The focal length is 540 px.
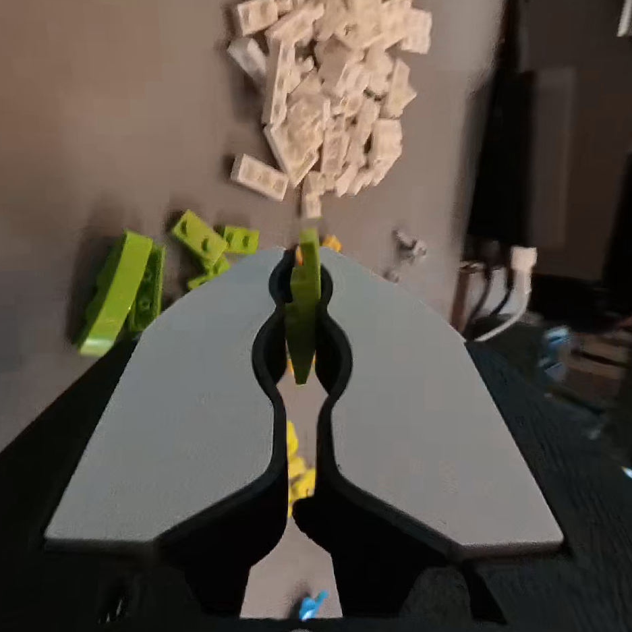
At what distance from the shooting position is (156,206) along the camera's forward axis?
5.81 inches

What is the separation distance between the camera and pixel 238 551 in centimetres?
7.3

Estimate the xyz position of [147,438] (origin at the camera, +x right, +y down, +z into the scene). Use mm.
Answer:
(-24, 17, 78)

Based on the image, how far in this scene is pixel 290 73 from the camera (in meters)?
0.169

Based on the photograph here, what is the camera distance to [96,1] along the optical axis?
11.9 centimetres

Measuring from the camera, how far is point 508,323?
369mm

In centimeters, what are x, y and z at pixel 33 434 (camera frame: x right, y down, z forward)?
(-4.1, 1.6, 7.8)

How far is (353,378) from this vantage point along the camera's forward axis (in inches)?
3.50

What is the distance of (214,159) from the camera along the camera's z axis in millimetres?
160

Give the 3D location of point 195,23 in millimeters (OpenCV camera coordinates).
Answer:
(-33, -80, 142)

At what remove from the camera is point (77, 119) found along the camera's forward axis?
0.403ft

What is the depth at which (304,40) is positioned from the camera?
0.567 ft
